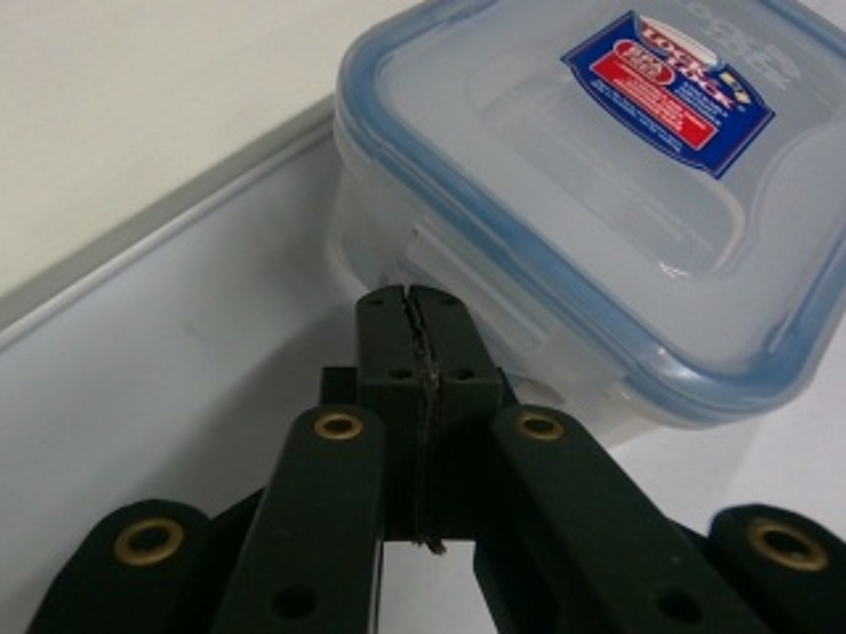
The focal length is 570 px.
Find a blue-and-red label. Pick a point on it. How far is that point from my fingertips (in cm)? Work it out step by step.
Where the fingertips would meet: pixel (403, 350), depth ≈ 11.2 cm
Blue-and-red label: pixel (654, 75), depth ≈ 11.2 cm
Forward = object depth − fingertip depth = 11.2 − 11.2 = 0.0 cm
Right of the fingertips ≈ 4.9 cm
Down from the fingertips ≈ -5.4 cm
Distance = √(forward² + right² + down²) = √(0.0² + 4.9² + (-5.4)²) = 7.3 cm
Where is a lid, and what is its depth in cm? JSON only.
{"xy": [654, 143], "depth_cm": 10.3}
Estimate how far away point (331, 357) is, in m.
0.128
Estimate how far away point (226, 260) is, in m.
0.134
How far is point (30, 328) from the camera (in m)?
0.116
